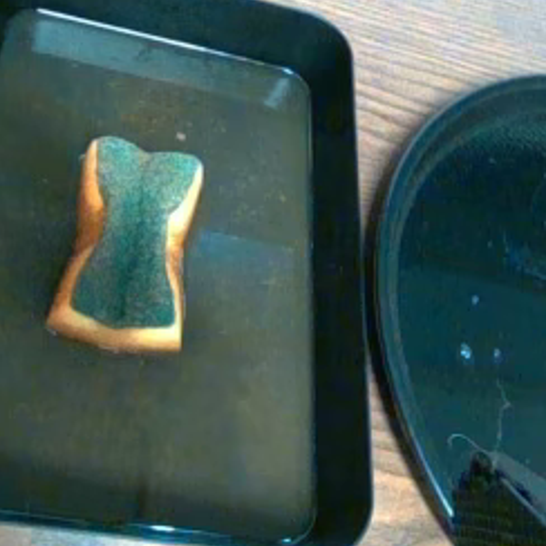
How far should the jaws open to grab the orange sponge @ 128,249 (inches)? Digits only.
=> 1.8
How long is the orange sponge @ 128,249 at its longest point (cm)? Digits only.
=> 8.8
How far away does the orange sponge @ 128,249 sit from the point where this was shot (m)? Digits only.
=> 0.301
